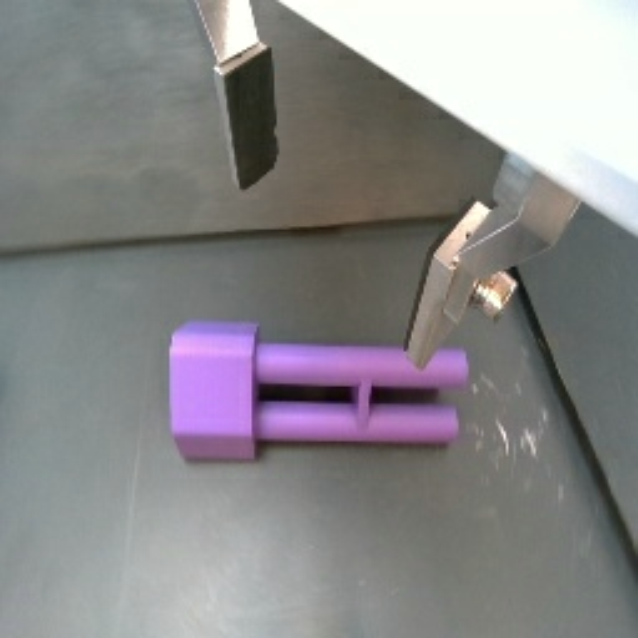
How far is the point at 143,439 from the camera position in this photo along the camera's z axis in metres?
0.220

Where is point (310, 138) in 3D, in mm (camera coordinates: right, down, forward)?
(-1, -97, 276)

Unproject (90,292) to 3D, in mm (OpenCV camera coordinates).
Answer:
(-153, -14, 267)

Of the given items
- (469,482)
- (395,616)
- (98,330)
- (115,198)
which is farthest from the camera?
(115,198)

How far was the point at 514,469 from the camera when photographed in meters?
0.214

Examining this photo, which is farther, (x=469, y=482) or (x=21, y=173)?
(x=21, y=173)

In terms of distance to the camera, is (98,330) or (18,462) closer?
(18,462)

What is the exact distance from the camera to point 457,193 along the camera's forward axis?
0.290 meters

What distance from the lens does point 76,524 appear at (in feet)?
0.652

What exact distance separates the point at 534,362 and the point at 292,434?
158 mm

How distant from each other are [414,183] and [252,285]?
0.431ft

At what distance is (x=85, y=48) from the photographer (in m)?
0.258

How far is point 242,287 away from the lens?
0.887 ft

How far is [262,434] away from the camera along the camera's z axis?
20.6 cm

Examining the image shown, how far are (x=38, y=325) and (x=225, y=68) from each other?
21.1 centimetres

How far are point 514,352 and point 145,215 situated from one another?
26.2 cm

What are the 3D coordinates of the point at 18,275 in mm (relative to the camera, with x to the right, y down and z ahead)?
(-209, -23, 274)

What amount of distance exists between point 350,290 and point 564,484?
0.151 m

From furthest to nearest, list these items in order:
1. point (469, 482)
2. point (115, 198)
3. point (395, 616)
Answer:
point (115, 198) → point (469, 482) → point (395, 616)

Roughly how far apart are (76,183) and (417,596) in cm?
29.0

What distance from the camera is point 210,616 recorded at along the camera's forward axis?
18.1cm

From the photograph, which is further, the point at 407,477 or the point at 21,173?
the point at 21,173

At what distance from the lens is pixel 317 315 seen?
0.261m
